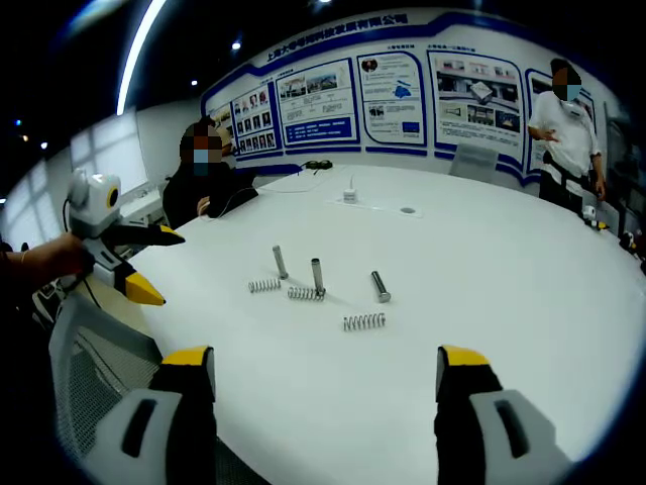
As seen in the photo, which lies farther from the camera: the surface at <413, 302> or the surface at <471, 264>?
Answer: The surface at <471, 264> is further.
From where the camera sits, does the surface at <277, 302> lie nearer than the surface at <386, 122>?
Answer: Yep
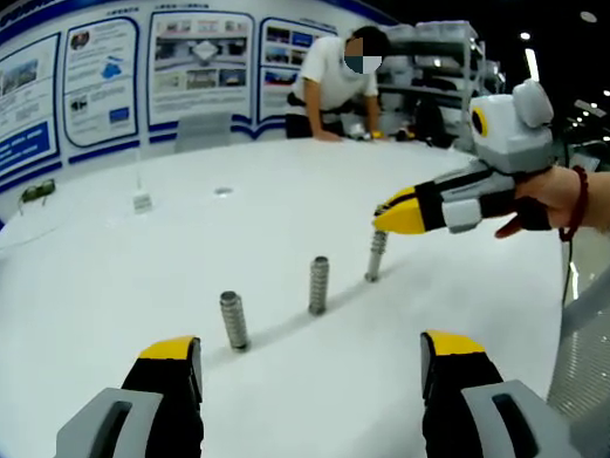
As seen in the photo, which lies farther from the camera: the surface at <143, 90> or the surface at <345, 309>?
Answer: The surface at <143, 90> is further.
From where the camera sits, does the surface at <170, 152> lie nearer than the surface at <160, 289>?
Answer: Nope
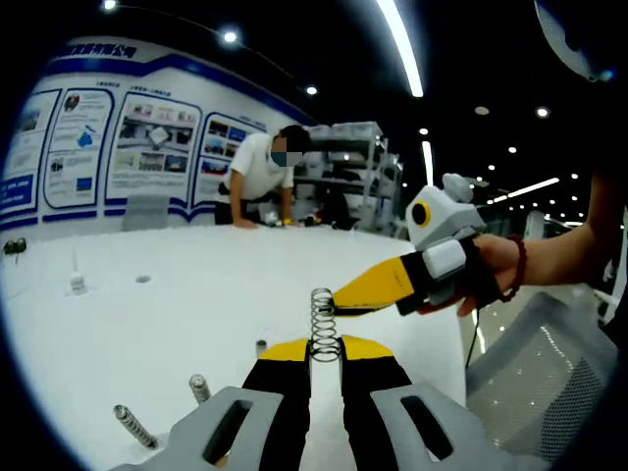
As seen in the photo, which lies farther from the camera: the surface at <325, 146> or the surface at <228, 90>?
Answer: The surface at <325, 146> is further.
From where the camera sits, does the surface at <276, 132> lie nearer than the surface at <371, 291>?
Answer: Nope
